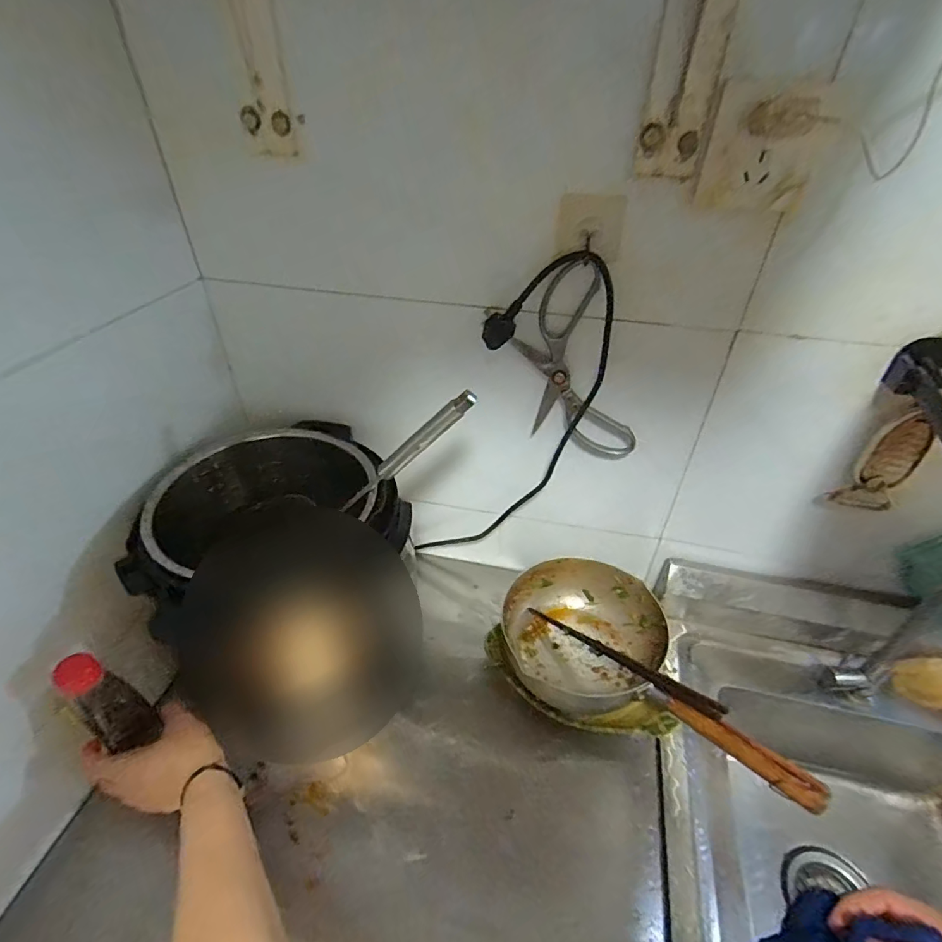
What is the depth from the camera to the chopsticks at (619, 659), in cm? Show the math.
Edge pixels: (527, 610), (724, 714)
Physical span across the view ≈ 26.6 cm
Span in the image = √((724 - 527)² + (714 - 610)²) = 223 px
Focal length ≈ 500 px
Distance from the camera = focal length × physical span / span in the image = 500 × 26.6 / 223 = 59.6 cm
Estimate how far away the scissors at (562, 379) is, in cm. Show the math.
Edge pixels: (564, 265), (607, 459)
Physical span across the view ≈ 22.1 cm
Span in the image = √((607 - 564)² + (459 - 265)²) = 199 px
Distance from the camera = focal length × physical span / span in the image = 500 × 22.1 / 199 = 55.5 cm
